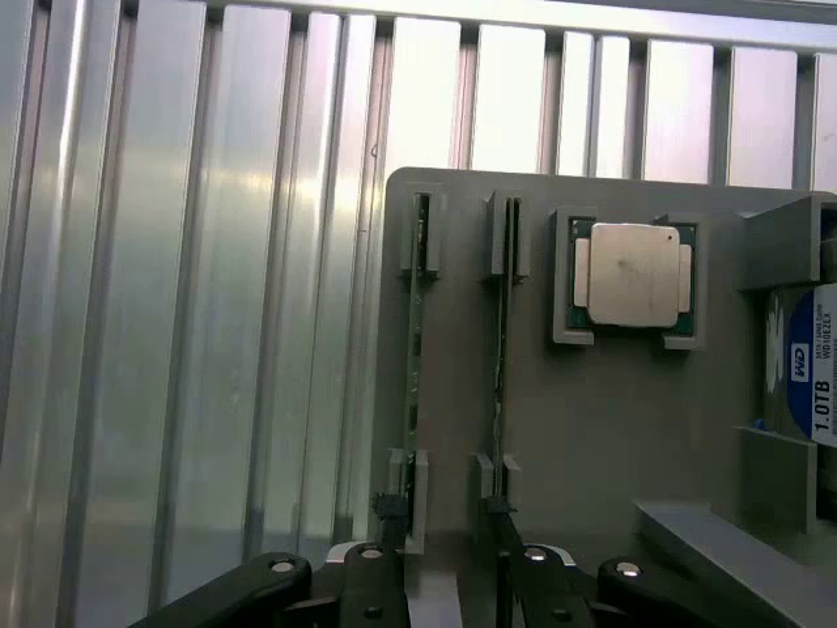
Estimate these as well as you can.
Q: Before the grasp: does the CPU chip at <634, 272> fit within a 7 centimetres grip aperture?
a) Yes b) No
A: a) Yes
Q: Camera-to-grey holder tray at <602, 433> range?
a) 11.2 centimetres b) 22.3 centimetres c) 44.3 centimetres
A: b) 22.3 centimetres
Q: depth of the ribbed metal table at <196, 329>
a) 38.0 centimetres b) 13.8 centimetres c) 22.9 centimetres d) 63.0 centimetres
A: c) 22.9 centimetres
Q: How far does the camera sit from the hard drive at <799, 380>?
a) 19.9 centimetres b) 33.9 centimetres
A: a) 19.9 centimetres
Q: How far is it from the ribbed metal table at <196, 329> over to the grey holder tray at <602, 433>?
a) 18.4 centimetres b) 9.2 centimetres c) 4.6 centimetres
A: a) 18.4 centimetres
